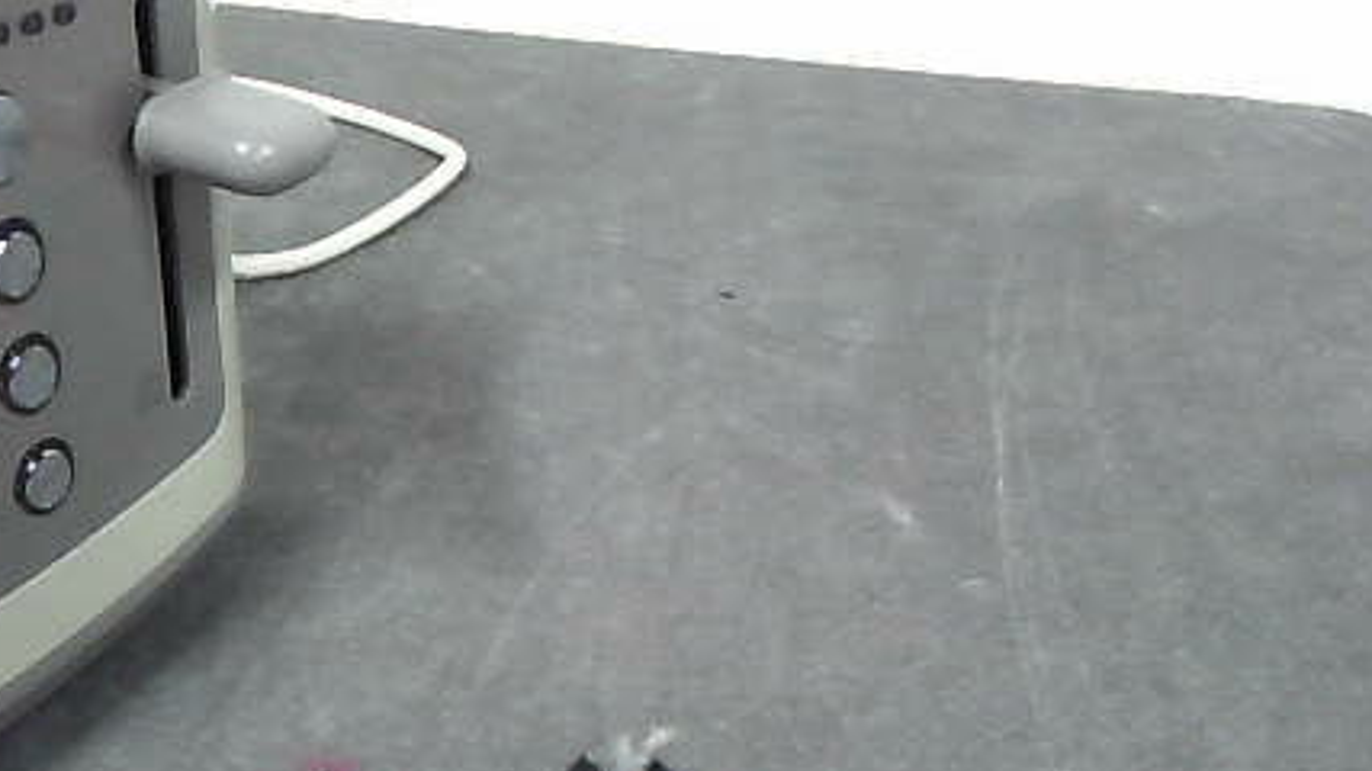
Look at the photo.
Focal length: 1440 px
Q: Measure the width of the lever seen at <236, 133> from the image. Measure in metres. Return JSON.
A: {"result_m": 0.032}
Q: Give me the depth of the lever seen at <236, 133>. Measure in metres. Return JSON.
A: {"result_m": 0.250}
